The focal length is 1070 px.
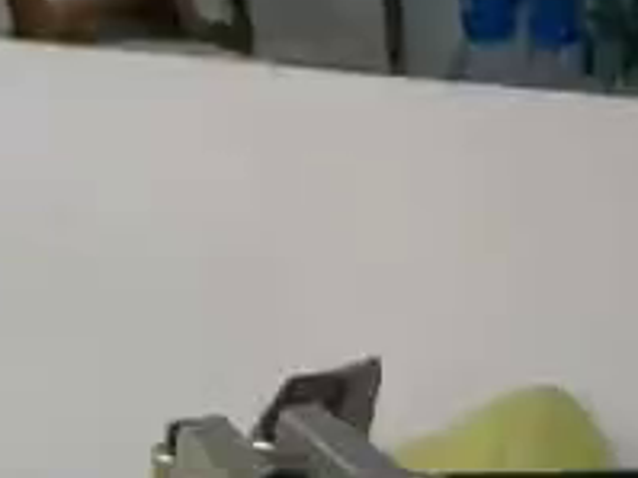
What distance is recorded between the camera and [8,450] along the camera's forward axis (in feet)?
0.98

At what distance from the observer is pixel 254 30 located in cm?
210.9

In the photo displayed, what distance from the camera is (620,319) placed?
11.79 inches

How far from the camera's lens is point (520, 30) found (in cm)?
120.2

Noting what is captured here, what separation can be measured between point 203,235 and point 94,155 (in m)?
0.08

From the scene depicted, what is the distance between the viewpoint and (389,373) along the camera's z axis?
298mm

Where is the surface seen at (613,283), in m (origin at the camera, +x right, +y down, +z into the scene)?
(0.088, 0.014, 0.312)

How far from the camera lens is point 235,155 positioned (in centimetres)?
40.9

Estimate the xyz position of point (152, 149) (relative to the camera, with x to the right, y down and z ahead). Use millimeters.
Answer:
(-60, -34, 423)

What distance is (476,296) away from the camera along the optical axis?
319 millimetres

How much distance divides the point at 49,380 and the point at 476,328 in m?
0.12

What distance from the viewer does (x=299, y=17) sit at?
204.7 cm

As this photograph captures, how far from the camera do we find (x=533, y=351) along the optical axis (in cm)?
29.4

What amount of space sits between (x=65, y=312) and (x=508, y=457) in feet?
0.49

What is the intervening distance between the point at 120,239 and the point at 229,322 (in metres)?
0.07

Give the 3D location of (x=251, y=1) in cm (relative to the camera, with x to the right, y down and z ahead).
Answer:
(-12.1, -45.1, 207.3)
